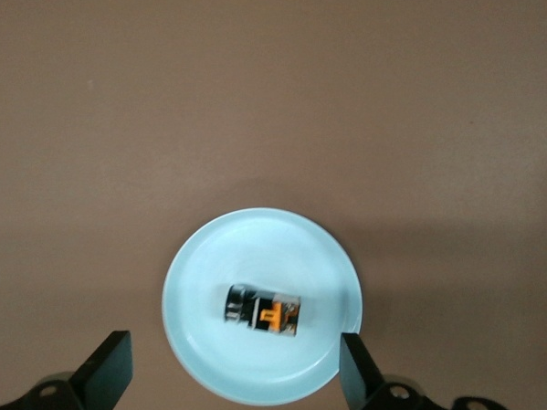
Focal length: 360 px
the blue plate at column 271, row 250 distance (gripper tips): 18.2 centimetres
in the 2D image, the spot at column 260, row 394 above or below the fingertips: below
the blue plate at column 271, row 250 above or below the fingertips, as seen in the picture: above
